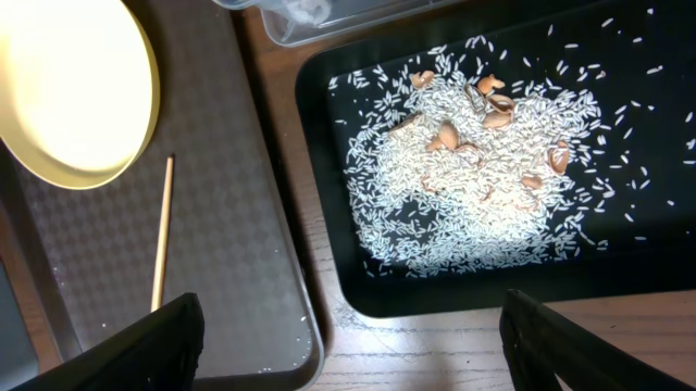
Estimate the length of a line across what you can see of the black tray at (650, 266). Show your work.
Physical size ≈ 24.2 cm
Edge pixels: (313, 170), (687, 135)
Size in the image = √((687 − 313)² + (170 − 135)²) = 376 px
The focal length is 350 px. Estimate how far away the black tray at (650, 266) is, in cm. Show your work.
Depth = focal length × physical size ÷ size in the image = 350 × 24.2 ÷ 376 = 22.5 cm
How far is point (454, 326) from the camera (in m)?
0.279
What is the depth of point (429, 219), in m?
0.267
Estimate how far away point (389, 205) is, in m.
0.273
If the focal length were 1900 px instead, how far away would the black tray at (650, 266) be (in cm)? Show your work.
Depth = focal length × physical size ÷ size in the image = 1900 × 24.2 ÷ 376 = 122.3 cm
